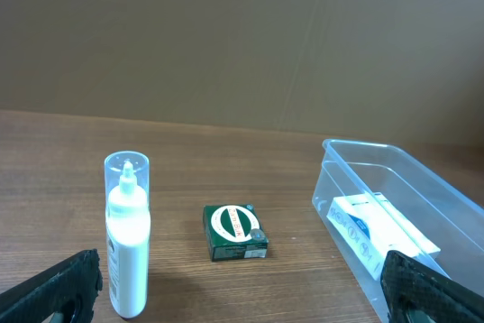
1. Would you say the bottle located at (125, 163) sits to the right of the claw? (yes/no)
No
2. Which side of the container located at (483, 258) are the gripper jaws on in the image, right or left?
Left
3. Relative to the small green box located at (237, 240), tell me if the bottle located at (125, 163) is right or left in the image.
Left
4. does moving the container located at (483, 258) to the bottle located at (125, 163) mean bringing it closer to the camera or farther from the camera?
Closer
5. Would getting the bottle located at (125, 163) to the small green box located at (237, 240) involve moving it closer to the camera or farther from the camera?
Farther
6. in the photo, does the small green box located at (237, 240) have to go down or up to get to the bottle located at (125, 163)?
Up
